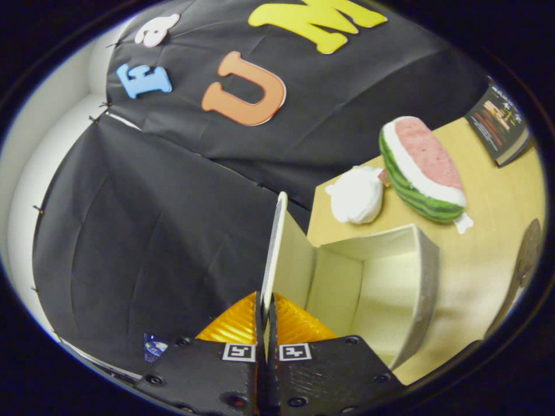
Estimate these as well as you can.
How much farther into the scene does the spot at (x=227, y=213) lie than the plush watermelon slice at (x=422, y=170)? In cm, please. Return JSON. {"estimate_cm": 66.9}
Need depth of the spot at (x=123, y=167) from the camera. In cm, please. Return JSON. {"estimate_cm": 75.1}
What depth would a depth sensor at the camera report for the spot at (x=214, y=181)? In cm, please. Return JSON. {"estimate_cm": 92.8}
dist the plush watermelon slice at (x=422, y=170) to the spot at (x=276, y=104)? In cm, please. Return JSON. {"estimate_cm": 56.4}
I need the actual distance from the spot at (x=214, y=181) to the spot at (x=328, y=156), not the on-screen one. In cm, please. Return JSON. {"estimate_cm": 57.9}
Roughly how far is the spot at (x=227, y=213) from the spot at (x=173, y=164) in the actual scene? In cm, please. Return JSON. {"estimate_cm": 43.3}
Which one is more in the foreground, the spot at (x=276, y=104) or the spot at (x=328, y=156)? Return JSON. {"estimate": "spot at (x=276, y=104)"}
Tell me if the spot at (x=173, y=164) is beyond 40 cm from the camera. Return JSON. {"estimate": true}
